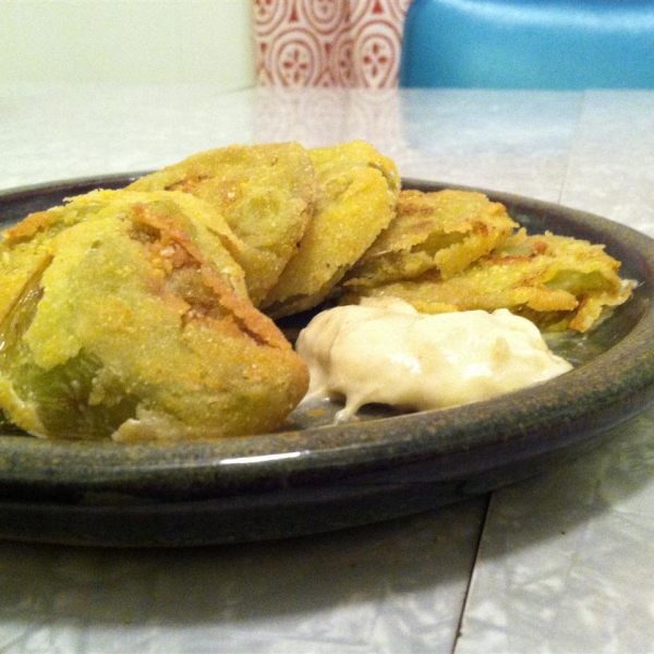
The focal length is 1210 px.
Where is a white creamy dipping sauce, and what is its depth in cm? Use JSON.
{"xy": [420, 355], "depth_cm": 26.9}
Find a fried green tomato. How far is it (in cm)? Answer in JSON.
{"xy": [523, 283], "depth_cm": 31.6}
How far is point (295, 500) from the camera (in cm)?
21.3
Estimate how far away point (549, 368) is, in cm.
26.9
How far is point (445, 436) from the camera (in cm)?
21.6
